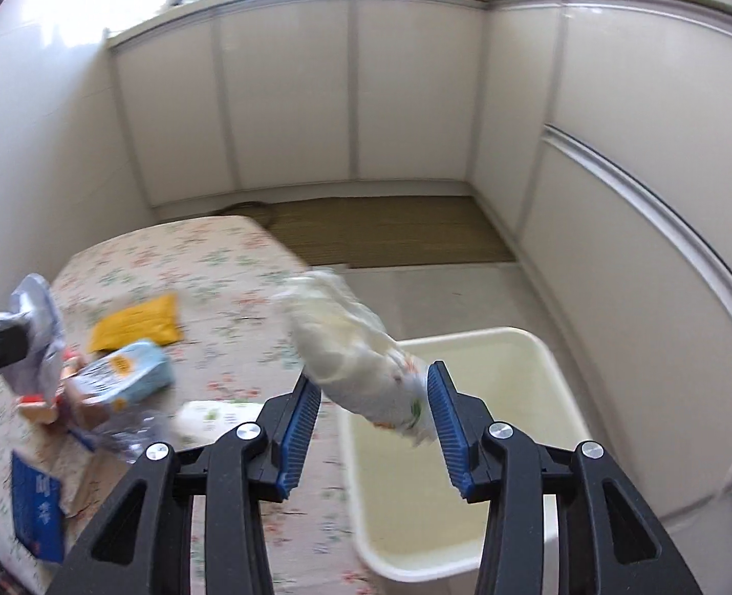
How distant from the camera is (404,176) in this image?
1.008 metres

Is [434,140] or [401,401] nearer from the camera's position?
[401,401]

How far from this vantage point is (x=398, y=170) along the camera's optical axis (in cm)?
99.1

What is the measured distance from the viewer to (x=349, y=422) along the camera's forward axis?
255 millimetres

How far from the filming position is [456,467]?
2.85 inches

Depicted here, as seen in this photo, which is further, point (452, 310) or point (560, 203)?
point (452, 310)

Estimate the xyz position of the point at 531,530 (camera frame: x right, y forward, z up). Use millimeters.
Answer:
(31, 42, -45)

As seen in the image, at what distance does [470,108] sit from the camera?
83.2cm

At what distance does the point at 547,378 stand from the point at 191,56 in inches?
44.44

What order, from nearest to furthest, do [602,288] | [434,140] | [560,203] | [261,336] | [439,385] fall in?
[439,385] → [261,336] → [602,288] → [560,203] → [434,140]

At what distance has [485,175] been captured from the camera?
888mm

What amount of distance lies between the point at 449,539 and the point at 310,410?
0.359 meters

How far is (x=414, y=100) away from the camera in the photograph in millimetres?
815

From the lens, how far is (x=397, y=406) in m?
0.107

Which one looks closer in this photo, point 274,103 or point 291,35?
point 291,35

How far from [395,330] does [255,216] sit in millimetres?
656

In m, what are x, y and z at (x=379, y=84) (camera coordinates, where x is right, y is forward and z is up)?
(0.036, 0.777, 0.626)

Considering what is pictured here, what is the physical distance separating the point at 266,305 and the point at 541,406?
1.085ft

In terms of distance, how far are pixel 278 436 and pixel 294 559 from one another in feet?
0.603

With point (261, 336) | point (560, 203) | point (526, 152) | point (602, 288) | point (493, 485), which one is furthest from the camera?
point (526, 152)

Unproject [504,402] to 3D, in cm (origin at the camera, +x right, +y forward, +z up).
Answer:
(17.7, 36.3, -13.6)

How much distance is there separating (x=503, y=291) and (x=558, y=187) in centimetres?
30.2

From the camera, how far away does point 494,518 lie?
0.051 m
